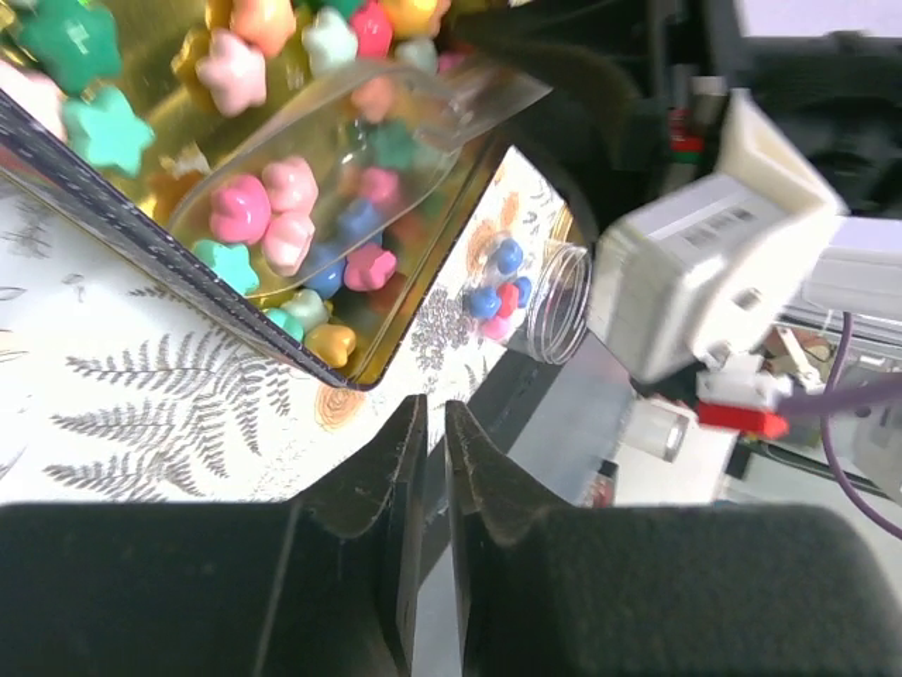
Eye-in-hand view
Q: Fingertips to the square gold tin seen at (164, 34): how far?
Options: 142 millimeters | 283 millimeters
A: 142 millimeters
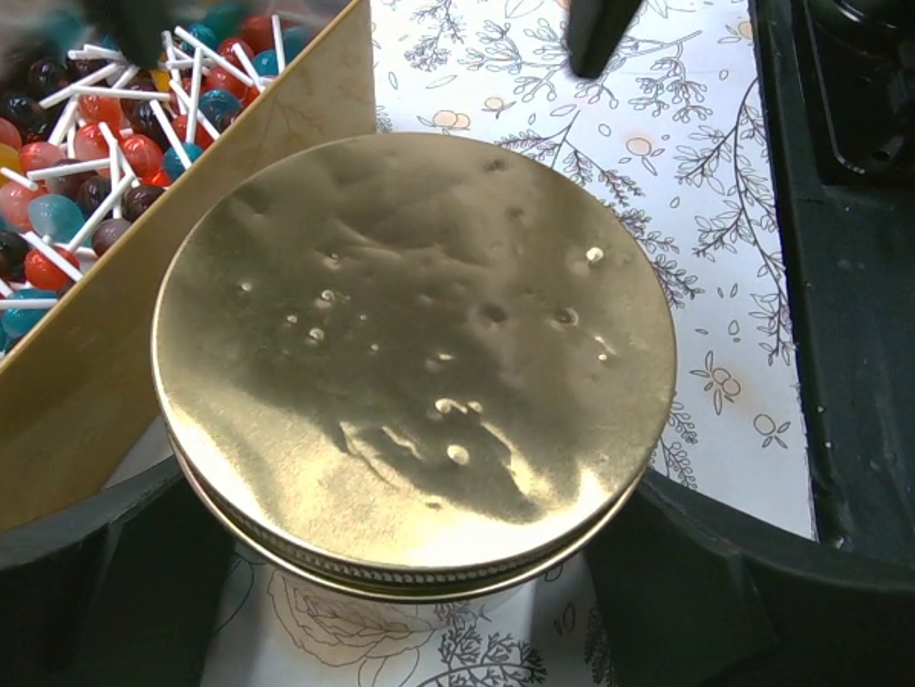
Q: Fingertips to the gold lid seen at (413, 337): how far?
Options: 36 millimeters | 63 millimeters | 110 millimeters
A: 63 millimeters
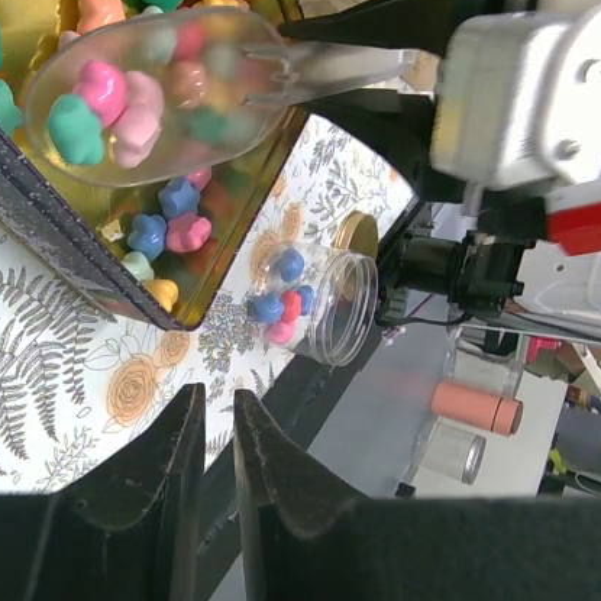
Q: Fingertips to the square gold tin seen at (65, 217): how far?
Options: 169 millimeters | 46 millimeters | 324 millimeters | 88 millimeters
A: 88 millimeters
